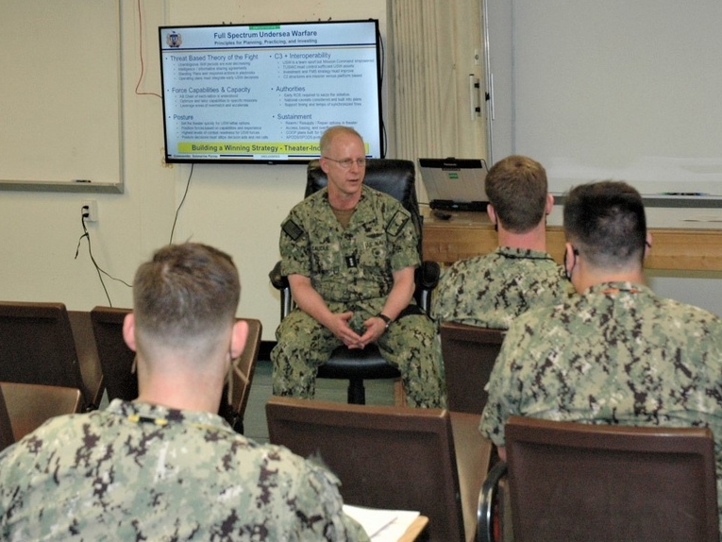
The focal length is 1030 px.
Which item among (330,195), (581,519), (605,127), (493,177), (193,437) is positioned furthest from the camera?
(605,127)

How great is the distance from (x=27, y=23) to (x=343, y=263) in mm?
3505

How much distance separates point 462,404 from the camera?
2.95 meters

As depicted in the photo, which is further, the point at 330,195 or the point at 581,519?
the point at 330,195

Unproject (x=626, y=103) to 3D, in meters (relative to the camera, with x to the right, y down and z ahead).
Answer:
(1.44, -0.91, 5.66)

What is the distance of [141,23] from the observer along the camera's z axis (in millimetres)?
6423

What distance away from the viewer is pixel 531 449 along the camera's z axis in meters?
1.97

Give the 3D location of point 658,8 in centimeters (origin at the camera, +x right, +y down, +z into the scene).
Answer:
(158, -140, 553)

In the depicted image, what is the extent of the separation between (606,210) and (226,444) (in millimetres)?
1144

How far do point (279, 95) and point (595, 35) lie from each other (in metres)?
1.79

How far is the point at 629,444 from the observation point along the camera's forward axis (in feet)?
6.12

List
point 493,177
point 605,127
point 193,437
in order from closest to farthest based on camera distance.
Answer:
point 193,437 → point 493,177 → point 605,127

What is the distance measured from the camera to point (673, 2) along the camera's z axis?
18.1ft

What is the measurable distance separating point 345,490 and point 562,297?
123cm

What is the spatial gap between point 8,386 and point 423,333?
179 centimetres

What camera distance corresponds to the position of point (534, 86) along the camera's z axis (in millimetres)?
5829

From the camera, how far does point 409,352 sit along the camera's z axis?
157 inches

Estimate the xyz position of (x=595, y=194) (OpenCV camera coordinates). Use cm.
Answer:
(51, -17, 226)

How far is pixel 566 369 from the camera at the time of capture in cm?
212

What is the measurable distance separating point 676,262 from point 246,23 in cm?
285

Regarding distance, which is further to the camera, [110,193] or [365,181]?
[110,193]

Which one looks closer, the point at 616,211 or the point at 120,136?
the point at 616,211

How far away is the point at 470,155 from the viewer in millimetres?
5751
